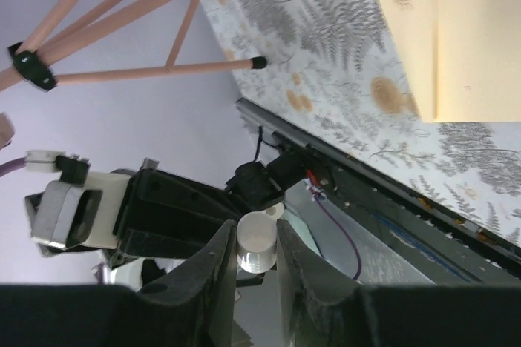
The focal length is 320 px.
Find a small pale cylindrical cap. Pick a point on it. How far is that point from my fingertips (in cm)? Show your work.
Where the fingertips would meet: pixel (257, 221), depth ~ 14.9 cm
Small pale cylindrical cap: pixel (256, 243), depth ~ 12.4 cm
Forward = object depth - fingertip depth = 12.4 - 14.9 = -2.5 cm
Right of the fingertips ~ 0.0 cm
Down from the fingertips ~ 0.6 cm
Total distance = sqrt(forward**2 + right**2 + down**2) = sqrt((-2.5)**2 + 0.0**2 + 0.6**2) = 2.6 cm
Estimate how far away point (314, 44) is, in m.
0.365
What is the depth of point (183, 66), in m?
0.468
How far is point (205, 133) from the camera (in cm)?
84.5
